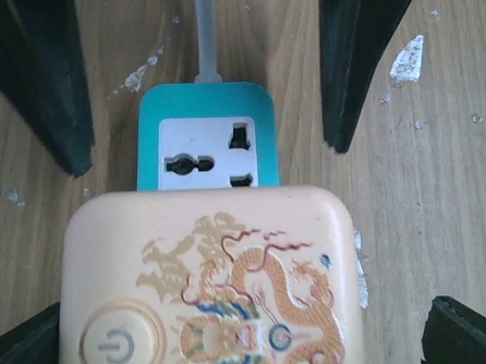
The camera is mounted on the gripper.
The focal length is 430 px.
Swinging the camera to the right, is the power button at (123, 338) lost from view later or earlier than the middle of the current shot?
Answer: earlier
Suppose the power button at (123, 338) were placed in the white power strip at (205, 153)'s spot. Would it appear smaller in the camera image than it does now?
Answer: yes
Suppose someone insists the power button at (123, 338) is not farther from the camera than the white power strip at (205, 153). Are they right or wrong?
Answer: right
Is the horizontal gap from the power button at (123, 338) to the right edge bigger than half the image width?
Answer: yes
